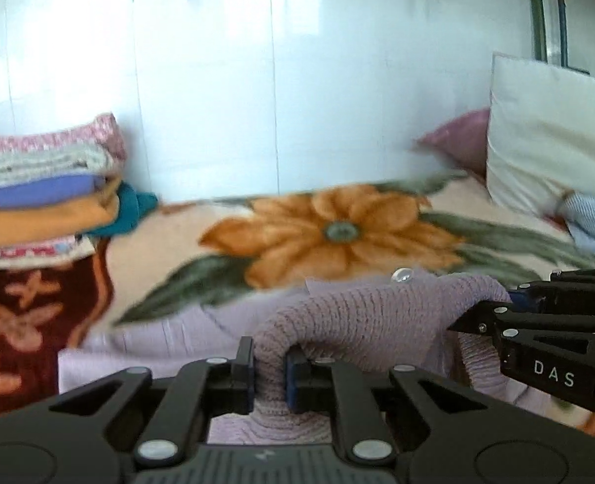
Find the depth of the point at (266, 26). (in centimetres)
Along the camera's viewing axis, the point at (266, 26) is 78.7 cm out.
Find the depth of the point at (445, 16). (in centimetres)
Along the camera's viewing axis, the point at (445, 16) is 91.9 cm out.
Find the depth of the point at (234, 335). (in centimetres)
Along the camera's viewing axis, the point at (234, 335) is 39.3 cm out.
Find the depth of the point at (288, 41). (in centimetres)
Along the camera's viewing axis, the point at (288, 41) is 82.0 cm out.
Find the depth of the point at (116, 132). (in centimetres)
Along the camera's viewing axis, the point at (116, 132) is 66.2 cm out.
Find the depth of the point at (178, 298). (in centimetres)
Along the camera's viewing axis, the point at (178, 298) is 50.6 cm out.
